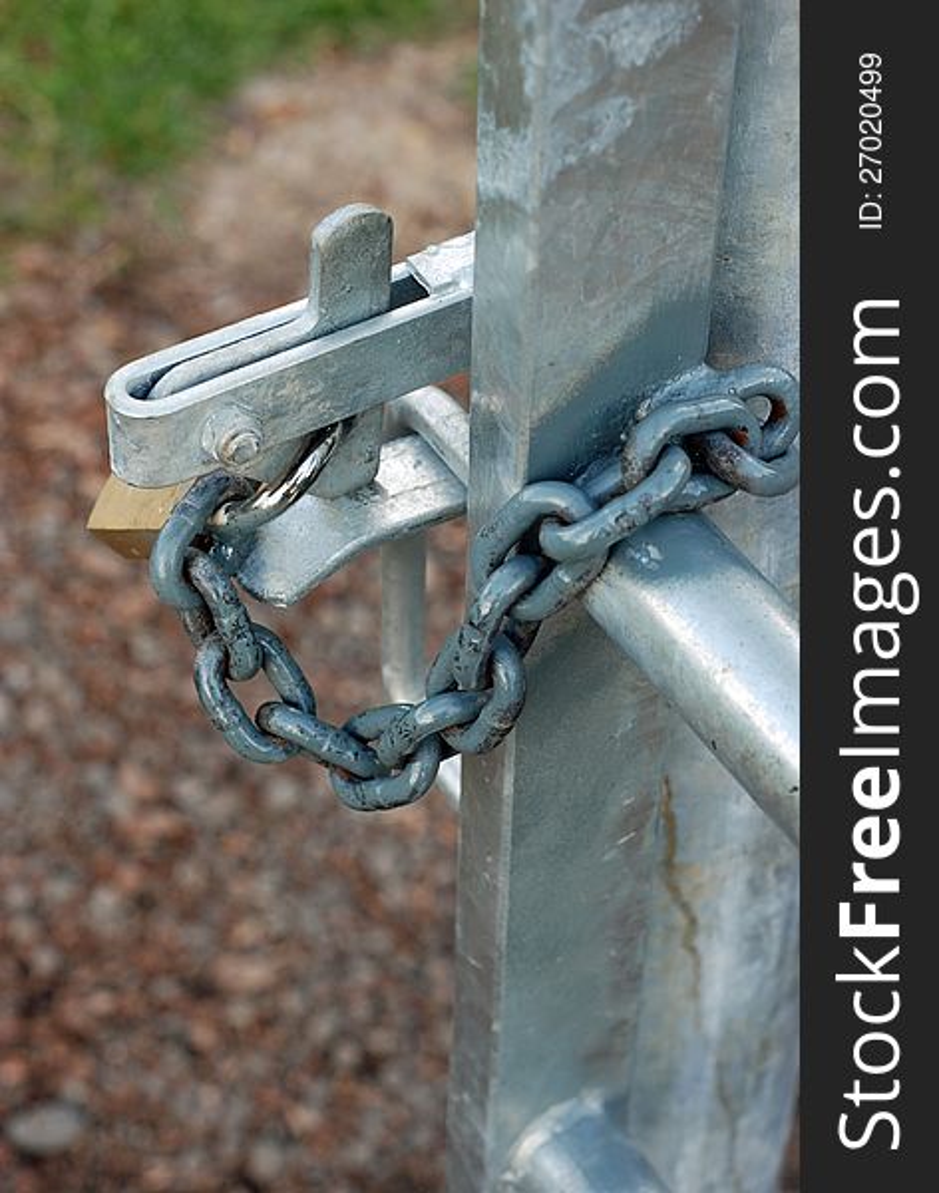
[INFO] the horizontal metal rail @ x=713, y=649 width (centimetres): 4.9
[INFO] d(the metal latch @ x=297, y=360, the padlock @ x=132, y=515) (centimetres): 12.7
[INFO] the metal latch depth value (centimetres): 95.8
